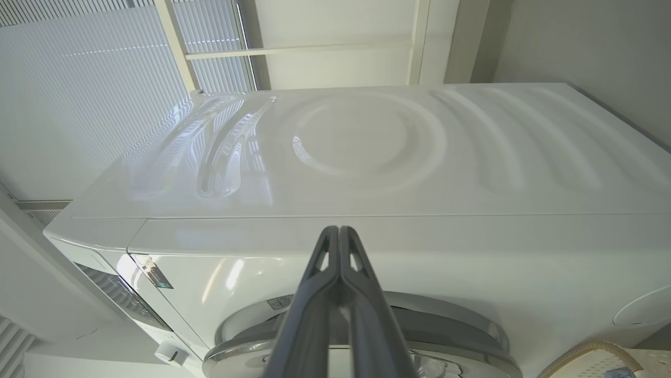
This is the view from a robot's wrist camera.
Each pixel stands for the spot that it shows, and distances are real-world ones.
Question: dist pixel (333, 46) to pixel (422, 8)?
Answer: 27.9 cm

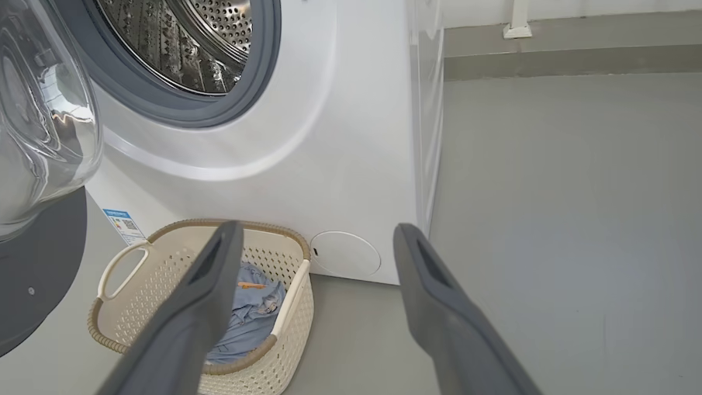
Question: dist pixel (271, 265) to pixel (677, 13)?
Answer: 123.1 cm

